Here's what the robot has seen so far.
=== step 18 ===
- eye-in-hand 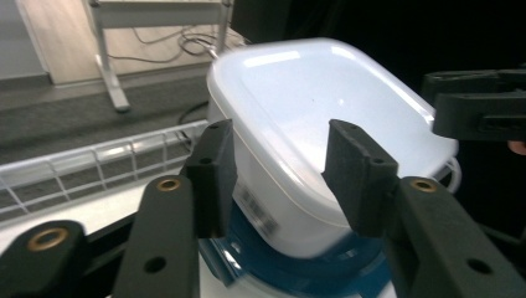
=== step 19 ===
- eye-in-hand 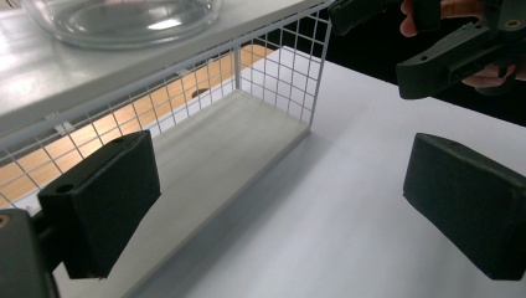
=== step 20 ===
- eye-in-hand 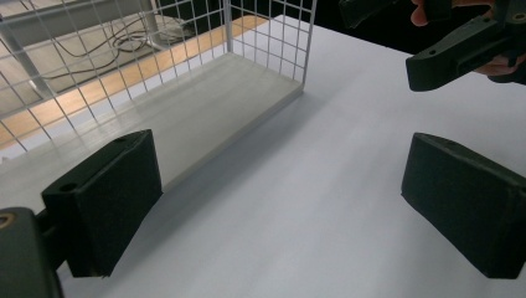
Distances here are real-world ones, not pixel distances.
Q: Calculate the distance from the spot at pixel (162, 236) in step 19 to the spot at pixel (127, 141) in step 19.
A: Estimated: 22.3 cm.
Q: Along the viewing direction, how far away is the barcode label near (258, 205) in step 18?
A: Roughly 16.4 cm.
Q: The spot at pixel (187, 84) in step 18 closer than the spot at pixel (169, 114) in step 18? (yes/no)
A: no
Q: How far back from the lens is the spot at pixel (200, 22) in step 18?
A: Estimated at 174.6 cm.
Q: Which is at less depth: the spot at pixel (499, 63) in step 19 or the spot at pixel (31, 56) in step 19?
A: The spot at pixel (499, 63) in step 19, it seems.
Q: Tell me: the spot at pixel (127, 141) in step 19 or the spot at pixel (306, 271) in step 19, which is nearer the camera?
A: The spot at pixel (127, 141) in step 19 is nearer the lens.
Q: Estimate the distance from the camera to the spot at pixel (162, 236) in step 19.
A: 27.6 cm or so.
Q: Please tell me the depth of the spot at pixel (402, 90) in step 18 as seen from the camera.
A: It's roughly 26.4 cm from the lens.
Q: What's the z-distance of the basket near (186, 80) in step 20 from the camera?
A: Estimated at 39.6 cm.
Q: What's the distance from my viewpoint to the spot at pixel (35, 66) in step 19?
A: That's 14.5 cm.
